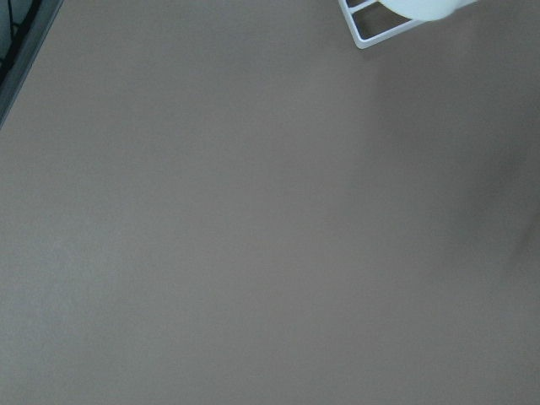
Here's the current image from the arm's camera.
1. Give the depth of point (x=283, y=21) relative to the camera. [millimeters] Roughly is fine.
Looks like 308 millimeters.
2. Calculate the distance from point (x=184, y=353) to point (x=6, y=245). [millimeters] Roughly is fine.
Roughly 187 millimeters in a straight line.
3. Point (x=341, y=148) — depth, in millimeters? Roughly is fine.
Maybe 308 millimeters.
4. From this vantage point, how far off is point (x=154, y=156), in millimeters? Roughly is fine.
Close to 328 millimeters.
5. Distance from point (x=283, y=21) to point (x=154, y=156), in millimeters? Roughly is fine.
The distance is about 150 millimeters.
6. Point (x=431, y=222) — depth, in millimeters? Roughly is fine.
The depth is 304 millimeters.
